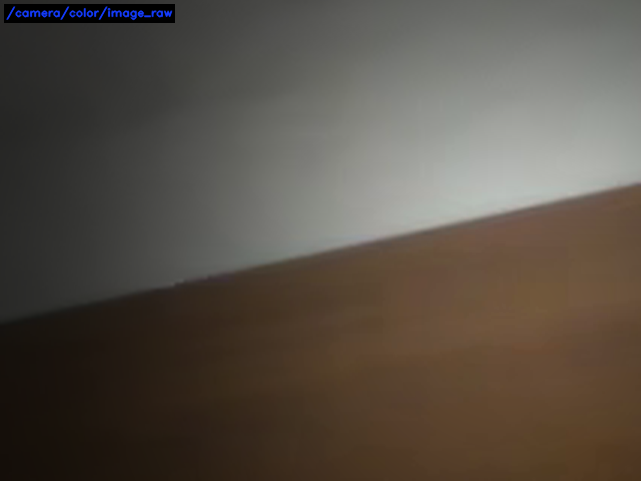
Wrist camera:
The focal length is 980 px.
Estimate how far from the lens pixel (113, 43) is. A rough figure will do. 620 mm
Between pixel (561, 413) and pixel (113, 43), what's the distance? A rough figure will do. 349 mm
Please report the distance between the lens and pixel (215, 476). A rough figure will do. 483 mm
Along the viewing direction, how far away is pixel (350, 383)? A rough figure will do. 520 mm
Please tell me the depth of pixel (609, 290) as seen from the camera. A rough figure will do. 523 mm
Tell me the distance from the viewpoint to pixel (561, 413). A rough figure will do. 443 mm
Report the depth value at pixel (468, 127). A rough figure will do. 622 mm
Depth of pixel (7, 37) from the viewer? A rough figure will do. 624 mm
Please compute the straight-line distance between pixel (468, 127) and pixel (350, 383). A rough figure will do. 194 mm
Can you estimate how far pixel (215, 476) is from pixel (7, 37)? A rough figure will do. 297 mm
